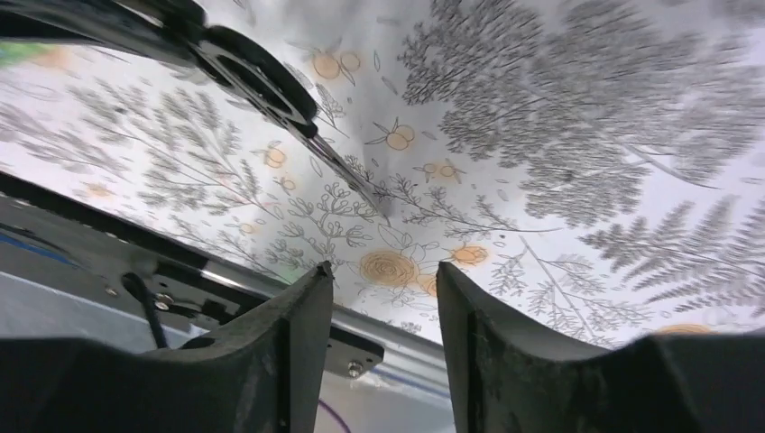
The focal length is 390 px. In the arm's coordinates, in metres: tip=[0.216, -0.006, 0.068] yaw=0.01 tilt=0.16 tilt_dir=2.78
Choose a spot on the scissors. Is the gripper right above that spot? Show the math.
Scissors: pixel (155, 29)
Where the gripper would land: (405, 156)
Error right in the image ≈ -0.068 m
Error up in the image ≈ 0.080 m
Image right, in the arm's axes = (cos(yaw), sin(yaw)) = (cos(0.01), sin(0.01)) = (1.000, 0.010)
Image up, in the arm's axes = (-sin(yaw), cos(yaw)) = (-0.010, 1.000)
Move = error right * image right + error up * image up = -0.068 * (1.000, 0.010) + 0.080 * (-0.010, 1.000) = (-0.069, 0.079) m
New position = tip + move = (0.216, -0.006) + (-0.069, 0.079) = (0.147, 0.073) m
Distance to move = sqrt((-0.069)^2 + 0.079^2) = 0.105 m
Lined up (within 0.02 m)? 0.105 >= 0.02, so no
